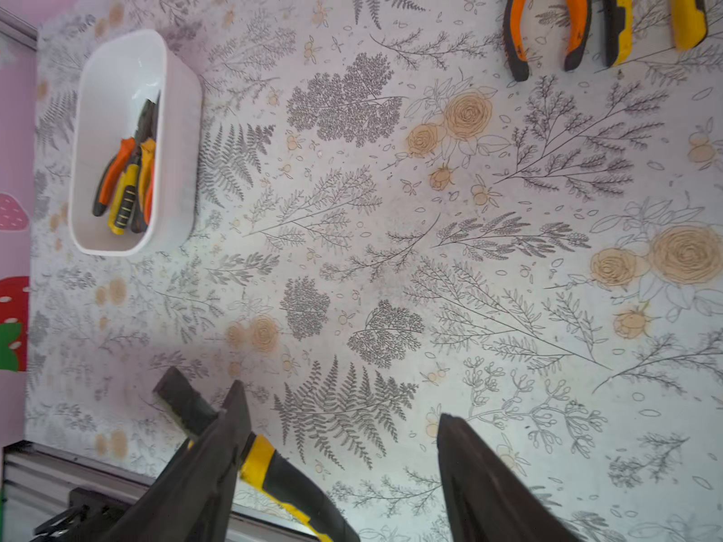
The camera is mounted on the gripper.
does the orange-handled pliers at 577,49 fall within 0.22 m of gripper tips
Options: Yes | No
No
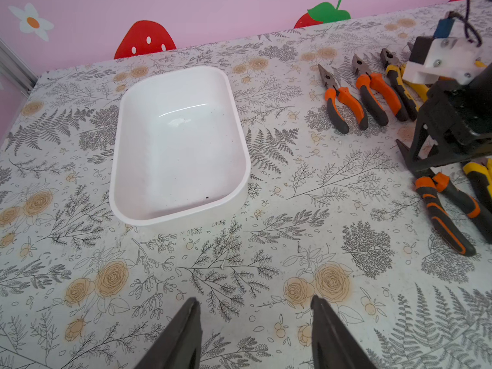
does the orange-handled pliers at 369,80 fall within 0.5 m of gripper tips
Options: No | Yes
Yes
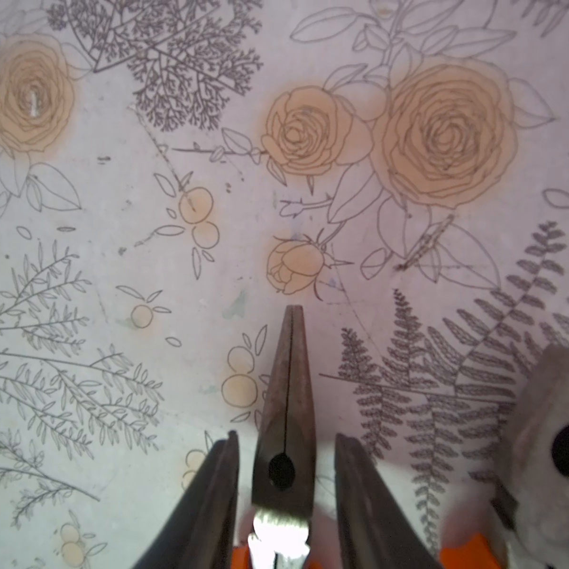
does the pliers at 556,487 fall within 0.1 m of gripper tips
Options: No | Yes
Yes
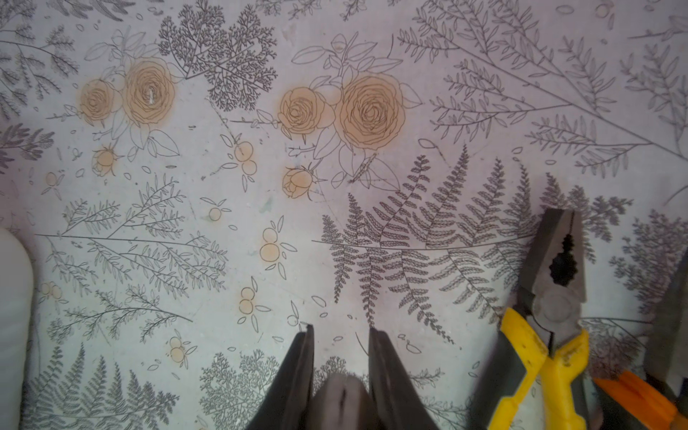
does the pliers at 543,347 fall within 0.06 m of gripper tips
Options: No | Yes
No
